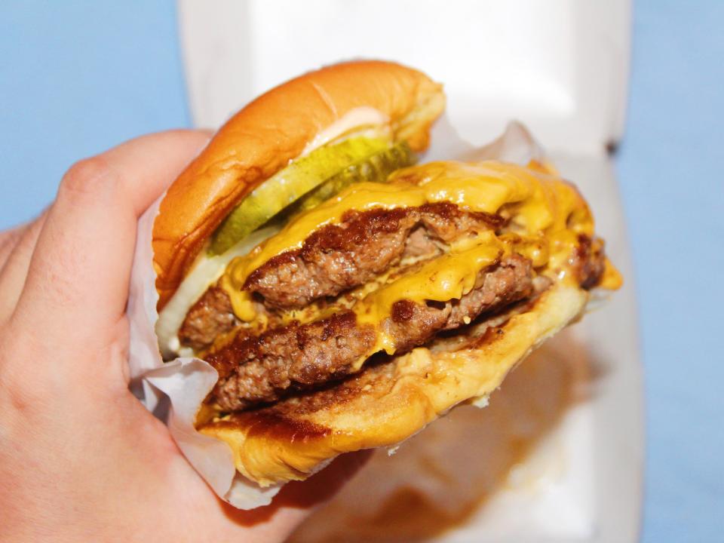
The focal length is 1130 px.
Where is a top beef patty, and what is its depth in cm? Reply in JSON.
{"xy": [337, 261], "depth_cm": 30.1}
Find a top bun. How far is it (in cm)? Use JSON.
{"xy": [279, 146], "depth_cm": 30.5}
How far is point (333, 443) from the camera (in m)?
0.29
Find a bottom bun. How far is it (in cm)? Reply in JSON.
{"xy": [391, 394], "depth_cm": 29.1}
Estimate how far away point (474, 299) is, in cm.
29.9
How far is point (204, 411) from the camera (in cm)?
31.9
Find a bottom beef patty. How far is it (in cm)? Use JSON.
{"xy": [351, 338], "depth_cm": 29.5}
